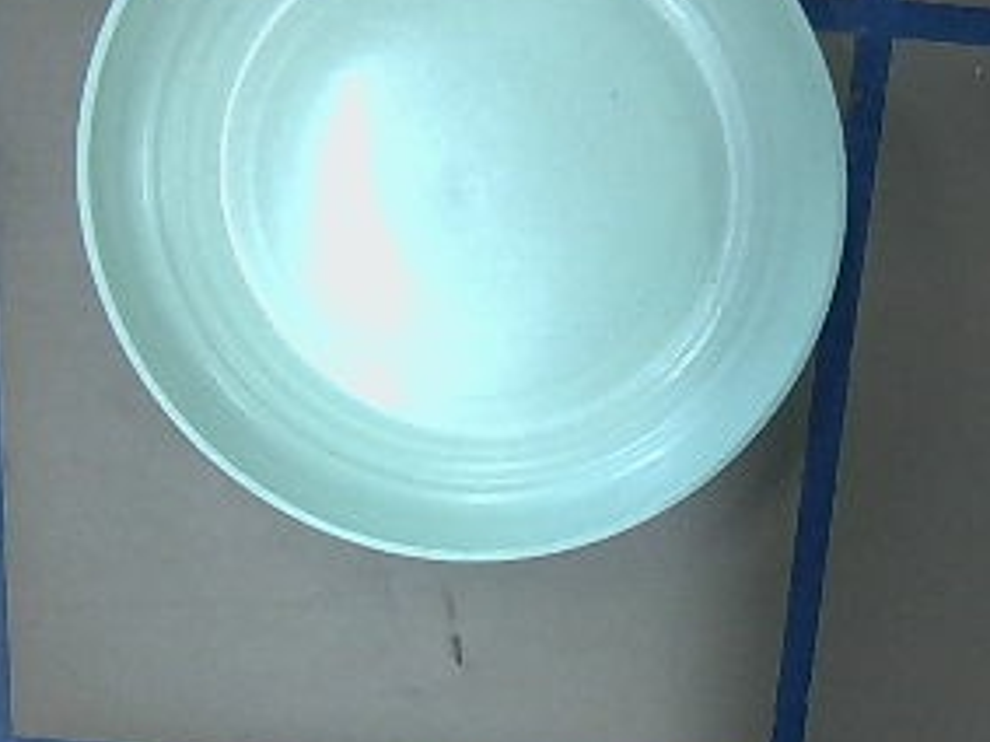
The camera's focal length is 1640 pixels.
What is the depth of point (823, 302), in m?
0.43
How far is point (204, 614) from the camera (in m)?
0.48
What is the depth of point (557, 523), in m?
0.45
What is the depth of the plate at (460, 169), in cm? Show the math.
Actual span ~ 19.6 cm
Opposite edges: (78, 176), (841, 176)
Span in pixels = 841 - 78 = 763 px
Distance = focal length * actual span / span in pixels = 1640 * 19.6 / 763 = 42.1 cm
